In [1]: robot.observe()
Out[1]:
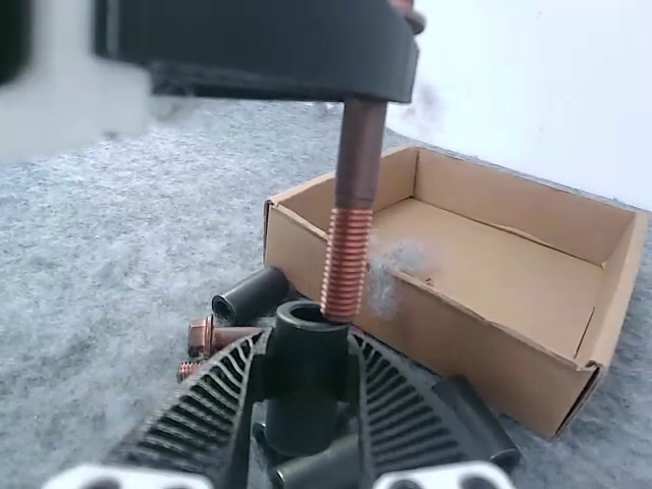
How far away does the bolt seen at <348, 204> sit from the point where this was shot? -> 9.7 centimetres.
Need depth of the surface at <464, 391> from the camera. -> 17.4 centimetres.
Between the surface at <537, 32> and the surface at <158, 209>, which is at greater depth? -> The surface at <537, 32>.
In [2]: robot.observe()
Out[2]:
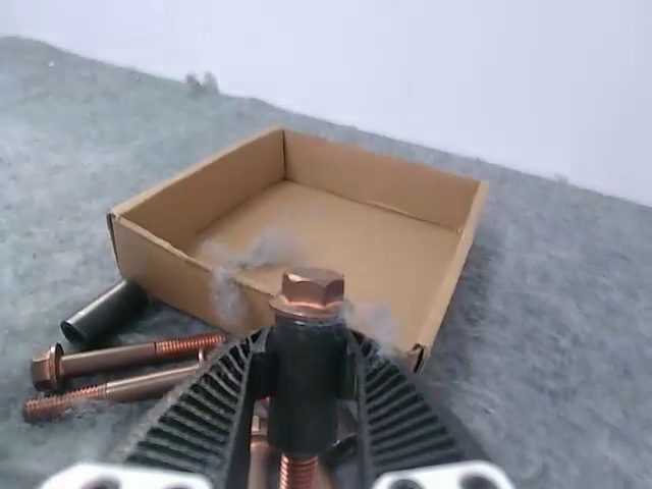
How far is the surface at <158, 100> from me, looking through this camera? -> 44.1 centimetres.
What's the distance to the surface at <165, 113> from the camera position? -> 41.7 centimetres.
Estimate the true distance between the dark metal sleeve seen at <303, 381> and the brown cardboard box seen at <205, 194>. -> 17.9 centimetres.
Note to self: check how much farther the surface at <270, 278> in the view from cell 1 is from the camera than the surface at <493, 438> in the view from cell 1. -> 6.5 centimetres.
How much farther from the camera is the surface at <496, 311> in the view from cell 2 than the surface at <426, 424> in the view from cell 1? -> 15.5 centimetres.
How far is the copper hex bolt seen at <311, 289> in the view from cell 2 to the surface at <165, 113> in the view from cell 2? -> 36.3 centimetres.
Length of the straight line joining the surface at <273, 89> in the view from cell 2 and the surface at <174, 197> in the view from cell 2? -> 25.3 centimetres.
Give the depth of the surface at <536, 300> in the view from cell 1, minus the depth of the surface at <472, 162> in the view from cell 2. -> -15.9 centimetres.
